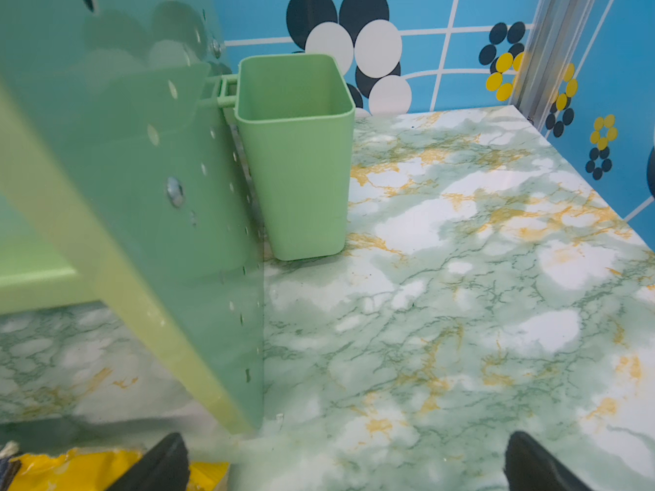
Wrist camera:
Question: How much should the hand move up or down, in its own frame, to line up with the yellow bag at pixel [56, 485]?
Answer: down: 46 mm

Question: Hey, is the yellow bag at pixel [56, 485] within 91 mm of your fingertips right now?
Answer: no

